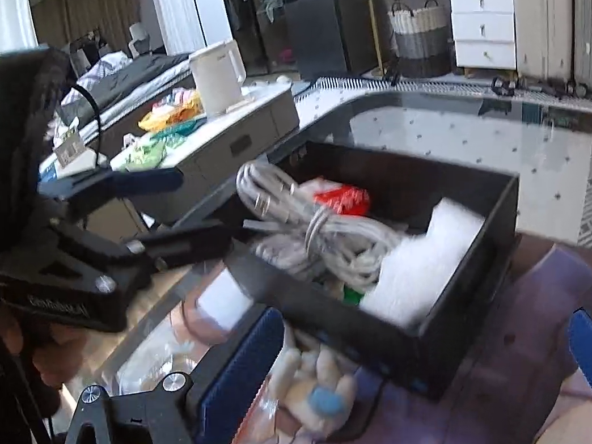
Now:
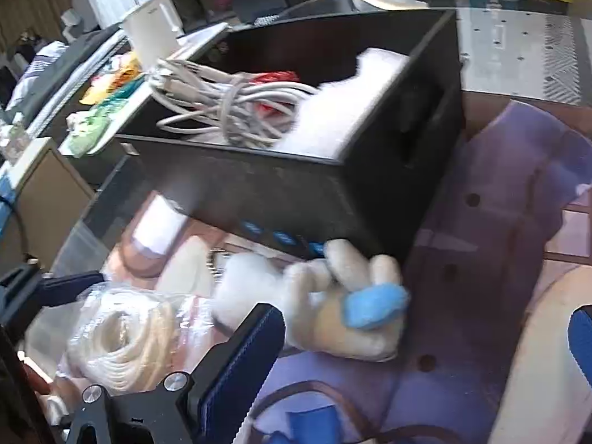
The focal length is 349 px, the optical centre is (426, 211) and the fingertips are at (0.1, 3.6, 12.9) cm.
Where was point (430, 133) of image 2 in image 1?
[484, 288]
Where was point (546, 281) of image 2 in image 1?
[557, 412]
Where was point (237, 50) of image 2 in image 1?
[314, 155]
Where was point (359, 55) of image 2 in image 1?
[435, 208]
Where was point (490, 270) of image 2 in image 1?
[514, 399]
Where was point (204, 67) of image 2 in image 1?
[291, 180]
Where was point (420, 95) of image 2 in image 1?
[482, 254]
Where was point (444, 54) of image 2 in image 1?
[505, 220]
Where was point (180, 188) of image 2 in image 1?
[252, 275]
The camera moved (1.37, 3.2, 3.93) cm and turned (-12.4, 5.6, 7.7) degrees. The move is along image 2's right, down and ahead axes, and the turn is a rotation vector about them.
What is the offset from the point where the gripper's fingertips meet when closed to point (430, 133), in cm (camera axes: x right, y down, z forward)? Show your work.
In image 1: (484, 288)
Lens distortion: small
Without the rotation = (484, 288) rotated by (12.4, -5.6, -7.7) degrees = (453, 205)
Parallax in y = 205 − 133 = 72 px
Pixels from centre = 205 − 211 = -6 px
Depth = (focal length × move down − pixels from centre × move ahead) ÷ parallax = (349 × 3.2 − (-6) × 3.93) ÷ 72 = (1116.8 − (-23.58)) ÷ 72 = 1140.38 ÷ 72 = 15.8 cm
Right of the camera = (x − centre x) × depth ÷ focal length = (430 − 426) × 15.8 ÷ 349 = 0.2 cm
Down from the camera = (y − centre y) × depth ÷ focal length = (133 − 211) × 15.8 ÷ 349 = -3.5 cm
Offset = (right, down, depth) − fingertips = (0.2, -3.5, 15.8) − (0.1, 3.6, 12.9) = (0.1, -7.1, 2.9) cm
Would the fingertips close on that exact spot? no
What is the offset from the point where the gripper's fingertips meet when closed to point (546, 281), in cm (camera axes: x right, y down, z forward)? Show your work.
In image 1: (557, 412)
Lens distortion: too large to triangulate
Depth by eye ≈ 14.0 cm
Right of the camera ≈ 5.1 cm
Down from the camera ≈ 3.0 cm
Offset = (right, down, depth) − fingertips = (5.1, 3.0, 14.0) − (0.1, 3.6, 12.9) = (5.0, -0.6, 1.1) cm
Would the fingertips close on that exact spot? maybe
